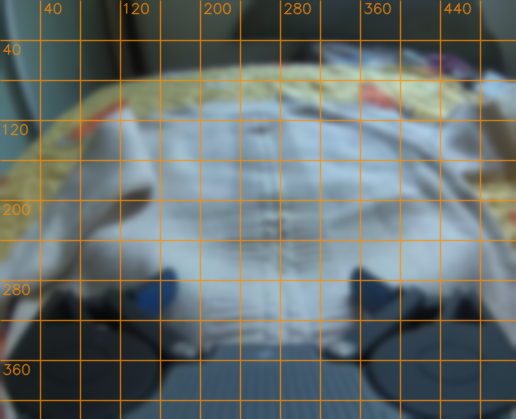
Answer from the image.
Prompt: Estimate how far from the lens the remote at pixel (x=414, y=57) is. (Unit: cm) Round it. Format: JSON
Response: {"answer_cm": 97}

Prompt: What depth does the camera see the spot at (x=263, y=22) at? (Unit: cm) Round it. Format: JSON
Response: {"answer_cm": 122}

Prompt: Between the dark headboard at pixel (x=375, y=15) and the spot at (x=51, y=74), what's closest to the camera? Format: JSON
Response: {"answer": "spot at (x=51, y=74)"}

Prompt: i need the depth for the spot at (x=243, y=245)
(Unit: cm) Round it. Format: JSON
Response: {"answer_cm": 22}

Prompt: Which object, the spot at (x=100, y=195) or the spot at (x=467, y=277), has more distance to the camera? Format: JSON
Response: {"answer": "spot at (x=100, y=195)"}

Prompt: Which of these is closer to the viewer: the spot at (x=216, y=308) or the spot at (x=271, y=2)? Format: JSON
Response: {"answer": "spot at (x=216, y=308)"}

